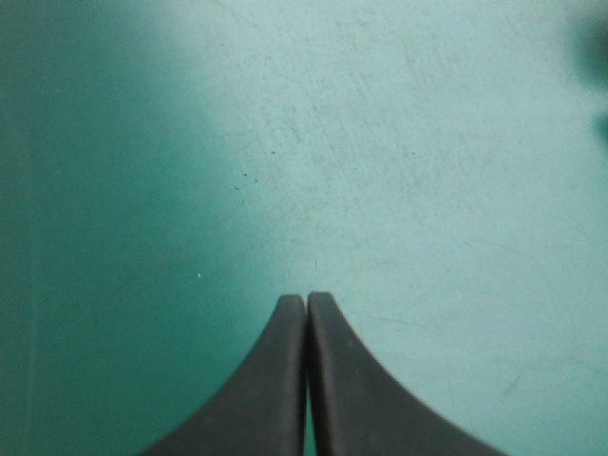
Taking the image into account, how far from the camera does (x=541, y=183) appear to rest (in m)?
0.365

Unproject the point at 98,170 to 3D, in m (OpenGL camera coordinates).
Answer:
(-0.170, 0.029, -0.398)

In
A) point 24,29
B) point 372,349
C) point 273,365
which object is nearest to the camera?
point 273,365

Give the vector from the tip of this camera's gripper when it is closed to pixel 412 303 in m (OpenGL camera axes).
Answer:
(0.079, -0.040, -0.220)

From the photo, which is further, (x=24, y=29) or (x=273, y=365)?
(x=24, y=29)

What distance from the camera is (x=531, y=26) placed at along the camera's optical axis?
417mm

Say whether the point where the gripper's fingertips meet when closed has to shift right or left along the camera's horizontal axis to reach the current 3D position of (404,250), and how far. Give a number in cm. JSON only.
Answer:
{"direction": "right", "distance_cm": 7.7}

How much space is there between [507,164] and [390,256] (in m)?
0.121

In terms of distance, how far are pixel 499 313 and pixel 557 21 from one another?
0.872ft

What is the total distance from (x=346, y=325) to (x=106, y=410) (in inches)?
11.61

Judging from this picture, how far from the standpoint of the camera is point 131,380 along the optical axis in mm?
334

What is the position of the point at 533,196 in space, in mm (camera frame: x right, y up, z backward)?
(178, 7, -362)

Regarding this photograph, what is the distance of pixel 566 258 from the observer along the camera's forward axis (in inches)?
13.52

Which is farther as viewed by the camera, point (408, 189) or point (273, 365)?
point (408, 189)

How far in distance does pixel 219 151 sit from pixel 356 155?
0.115 m

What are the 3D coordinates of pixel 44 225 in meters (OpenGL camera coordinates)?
(-0.207, -0.017, -0.383)

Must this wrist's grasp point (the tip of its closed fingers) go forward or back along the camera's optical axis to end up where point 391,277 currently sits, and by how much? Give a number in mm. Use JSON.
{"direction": "forward", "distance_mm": 227}

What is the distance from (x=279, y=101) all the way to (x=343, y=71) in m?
0.063

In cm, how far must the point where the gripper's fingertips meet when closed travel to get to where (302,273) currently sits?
23.4

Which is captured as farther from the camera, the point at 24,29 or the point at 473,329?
the point at 24,29

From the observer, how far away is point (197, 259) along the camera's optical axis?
0.364 meters

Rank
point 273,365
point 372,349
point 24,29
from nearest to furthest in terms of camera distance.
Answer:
point 273,365 → point 372,349 → point 24,29

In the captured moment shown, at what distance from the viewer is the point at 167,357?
33.8cm

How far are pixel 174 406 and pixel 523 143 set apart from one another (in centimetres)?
32.9

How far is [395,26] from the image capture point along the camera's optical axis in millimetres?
428

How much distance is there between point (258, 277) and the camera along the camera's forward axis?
35.5 cm

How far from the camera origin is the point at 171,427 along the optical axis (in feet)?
1.053
